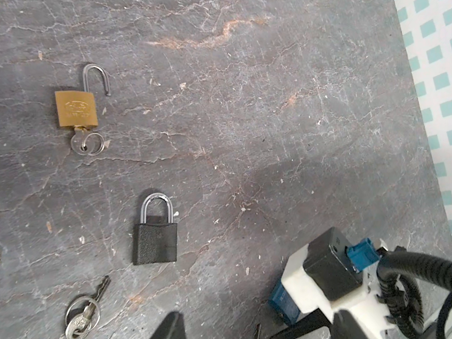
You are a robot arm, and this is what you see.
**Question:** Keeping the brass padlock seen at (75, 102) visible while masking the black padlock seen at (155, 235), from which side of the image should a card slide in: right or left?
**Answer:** right

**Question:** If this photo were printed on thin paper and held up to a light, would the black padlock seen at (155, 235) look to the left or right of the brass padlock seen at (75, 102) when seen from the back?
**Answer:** left

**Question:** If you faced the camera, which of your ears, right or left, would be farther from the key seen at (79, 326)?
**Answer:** left

